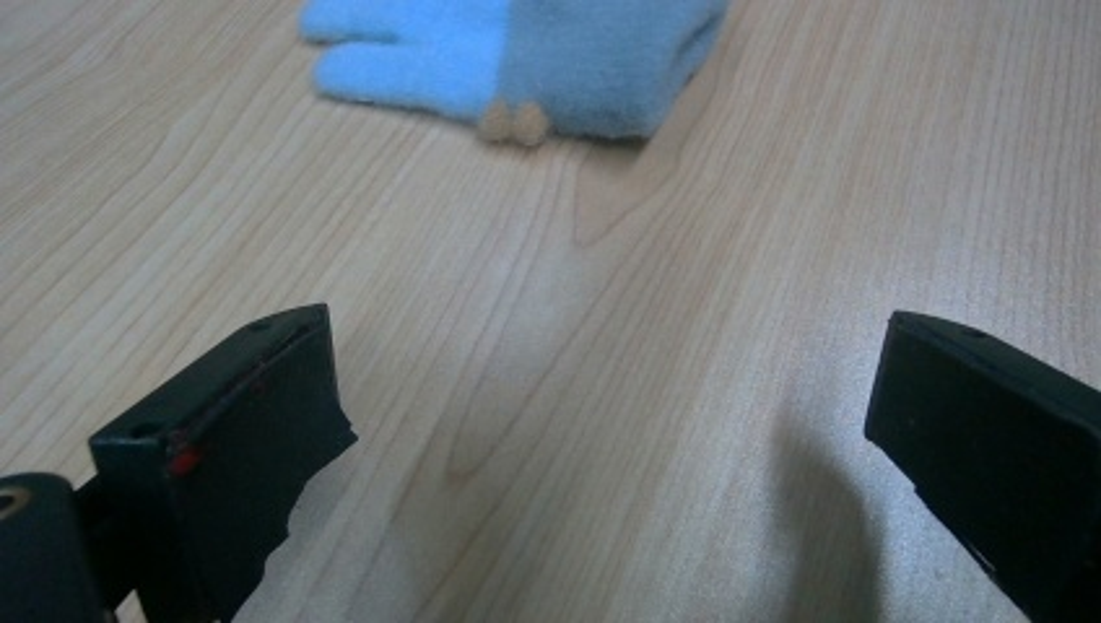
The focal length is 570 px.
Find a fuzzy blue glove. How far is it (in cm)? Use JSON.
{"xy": [528, 68], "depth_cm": 14.6}
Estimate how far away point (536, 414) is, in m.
0.113
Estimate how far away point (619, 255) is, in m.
0.129
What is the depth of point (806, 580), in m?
0.095
